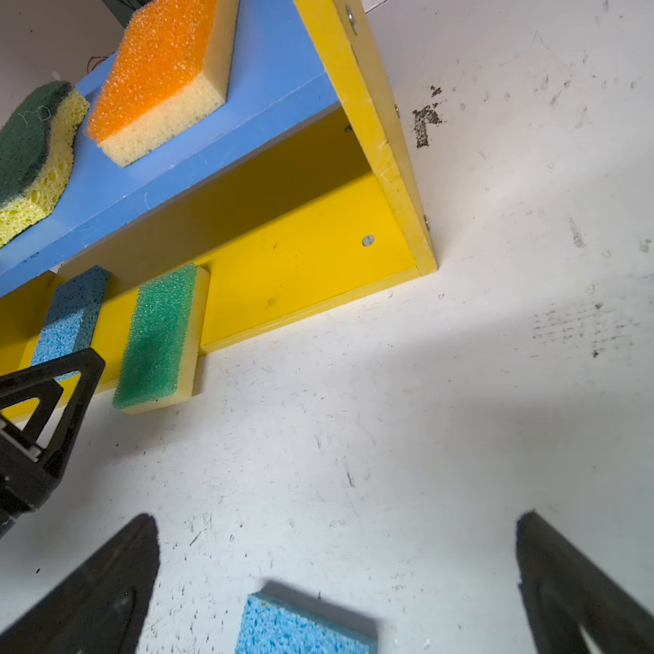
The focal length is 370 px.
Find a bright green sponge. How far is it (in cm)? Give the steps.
Position in the image: (159, 362)
Edges: (149, 410), (183, 267)
Size in pixels = √((183 - 149)² + (410 - 267)²) = 147 px
Physical size ≈ 11.8 cm
Distance from the camera = focal length · physical size / size in pixels = 370 · 11.8 / 147 = 29.7 cm
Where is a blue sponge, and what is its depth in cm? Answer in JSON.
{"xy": [279, 628], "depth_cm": 19.3}
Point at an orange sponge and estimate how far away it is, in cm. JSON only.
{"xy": [170, 76], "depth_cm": 15.9}
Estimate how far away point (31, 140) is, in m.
0.216
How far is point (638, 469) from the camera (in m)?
0.165
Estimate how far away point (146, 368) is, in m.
0.302
